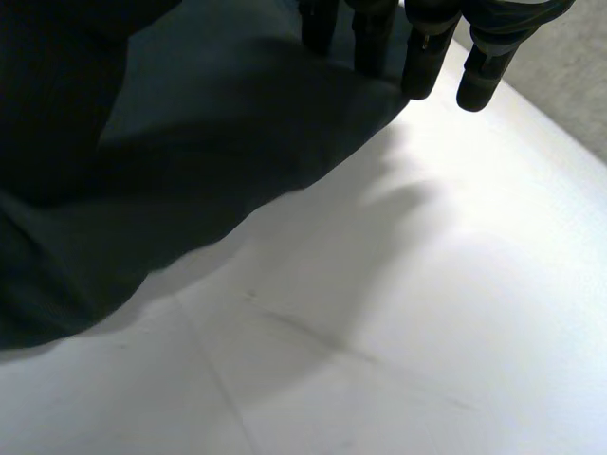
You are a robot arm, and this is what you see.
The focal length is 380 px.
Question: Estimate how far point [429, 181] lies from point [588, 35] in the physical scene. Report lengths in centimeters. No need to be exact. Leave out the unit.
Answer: 40

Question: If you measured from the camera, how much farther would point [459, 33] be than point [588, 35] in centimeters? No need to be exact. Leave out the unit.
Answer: 10

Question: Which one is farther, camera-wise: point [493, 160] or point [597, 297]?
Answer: point [493, 160]

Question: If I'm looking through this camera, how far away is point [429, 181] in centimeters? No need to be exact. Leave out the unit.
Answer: 22

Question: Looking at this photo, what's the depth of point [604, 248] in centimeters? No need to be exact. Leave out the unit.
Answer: 27

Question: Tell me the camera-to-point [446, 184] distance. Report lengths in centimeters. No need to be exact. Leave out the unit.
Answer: 22

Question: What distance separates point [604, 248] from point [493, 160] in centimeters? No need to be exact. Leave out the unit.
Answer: 10

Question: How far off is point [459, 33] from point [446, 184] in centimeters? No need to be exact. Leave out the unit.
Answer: 44

